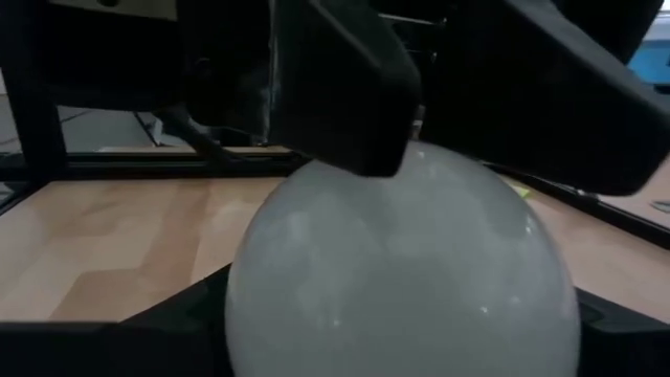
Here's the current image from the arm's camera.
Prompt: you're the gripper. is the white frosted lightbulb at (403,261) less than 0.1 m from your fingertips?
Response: yes

